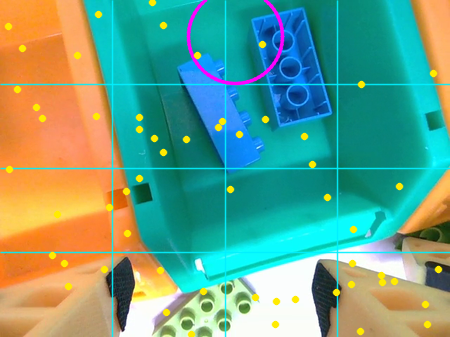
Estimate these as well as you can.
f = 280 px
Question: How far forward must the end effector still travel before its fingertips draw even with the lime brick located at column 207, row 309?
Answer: 4.5 centimeters.

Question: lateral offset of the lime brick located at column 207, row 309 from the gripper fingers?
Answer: Left by 0.9 centimeters.

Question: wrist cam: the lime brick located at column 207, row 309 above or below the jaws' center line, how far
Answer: Down by 7.8 centimeters.

